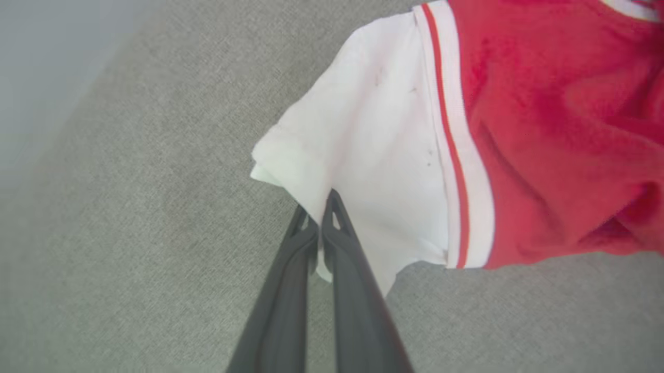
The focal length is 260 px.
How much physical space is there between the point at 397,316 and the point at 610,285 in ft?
0.432

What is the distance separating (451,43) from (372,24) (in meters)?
0.045

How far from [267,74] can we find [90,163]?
142 millimetres

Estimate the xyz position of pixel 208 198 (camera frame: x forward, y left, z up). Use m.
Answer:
(0.157, 0.076, -0.013)

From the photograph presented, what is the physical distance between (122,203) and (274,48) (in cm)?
14.3

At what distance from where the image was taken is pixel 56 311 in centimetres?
16.8

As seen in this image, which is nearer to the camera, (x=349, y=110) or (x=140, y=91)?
(x=349, y=110)

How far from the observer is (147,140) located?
0.166 m

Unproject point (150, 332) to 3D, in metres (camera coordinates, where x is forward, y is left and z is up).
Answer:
(0.158, 0.117, -0.100)

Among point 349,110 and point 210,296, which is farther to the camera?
point 210,296

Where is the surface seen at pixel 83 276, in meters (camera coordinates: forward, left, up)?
(0.166, 0.171, -0.068)

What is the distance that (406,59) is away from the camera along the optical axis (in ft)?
0.456

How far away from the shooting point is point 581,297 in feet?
0.469

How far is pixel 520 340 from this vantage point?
144mm

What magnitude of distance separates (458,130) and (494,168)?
0.028m

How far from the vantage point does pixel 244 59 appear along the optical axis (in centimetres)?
16.1

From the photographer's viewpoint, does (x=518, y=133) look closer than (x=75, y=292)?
Yes

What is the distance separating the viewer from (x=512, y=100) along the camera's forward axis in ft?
0.441

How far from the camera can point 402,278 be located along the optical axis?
0.146 m

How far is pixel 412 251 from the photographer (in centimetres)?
14.0

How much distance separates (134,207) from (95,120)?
7.4 cm
